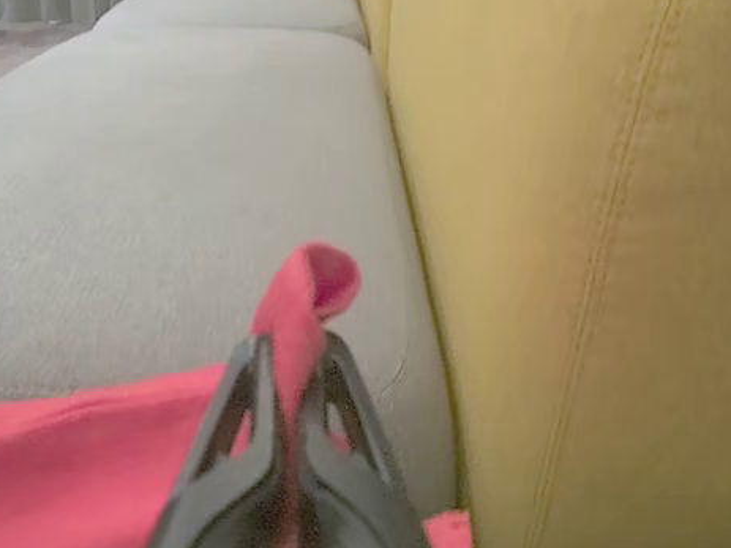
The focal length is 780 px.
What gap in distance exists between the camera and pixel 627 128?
13.21 inches

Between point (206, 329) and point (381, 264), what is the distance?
0.165 m

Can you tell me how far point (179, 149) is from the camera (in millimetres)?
716

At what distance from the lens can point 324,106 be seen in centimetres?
92.5

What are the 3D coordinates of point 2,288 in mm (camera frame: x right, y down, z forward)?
(-235, 9, 482)

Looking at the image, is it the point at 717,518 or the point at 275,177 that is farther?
the point at 275,177

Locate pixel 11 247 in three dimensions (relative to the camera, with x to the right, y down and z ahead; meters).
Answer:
(-0.247, -0.019, 0.524)

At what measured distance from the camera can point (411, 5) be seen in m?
0.988

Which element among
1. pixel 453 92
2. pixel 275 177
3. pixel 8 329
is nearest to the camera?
pixel 8 329

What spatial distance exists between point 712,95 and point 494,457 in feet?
0.758

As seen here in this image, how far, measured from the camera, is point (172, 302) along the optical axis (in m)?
0.486

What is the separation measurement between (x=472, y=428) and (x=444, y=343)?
9.9 cm

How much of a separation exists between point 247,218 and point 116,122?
0.893 ft

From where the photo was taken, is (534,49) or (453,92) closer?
(534,49)

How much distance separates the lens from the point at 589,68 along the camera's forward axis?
1.144ft

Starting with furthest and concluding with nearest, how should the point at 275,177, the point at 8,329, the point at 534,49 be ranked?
1. the point at 275,177
2. the point at 8,329
3. the point at 534,49

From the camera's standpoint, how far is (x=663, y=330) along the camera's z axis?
36.0cm

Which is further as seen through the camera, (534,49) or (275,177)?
(275,177)

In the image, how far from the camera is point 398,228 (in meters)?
0.666

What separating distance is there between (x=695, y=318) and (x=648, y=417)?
57 millimetres

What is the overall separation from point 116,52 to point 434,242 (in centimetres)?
68.3

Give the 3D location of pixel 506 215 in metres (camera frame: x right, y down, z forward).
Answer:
(0.075, -0.031, 0.431)

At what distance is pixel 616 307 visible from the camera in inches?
14.33
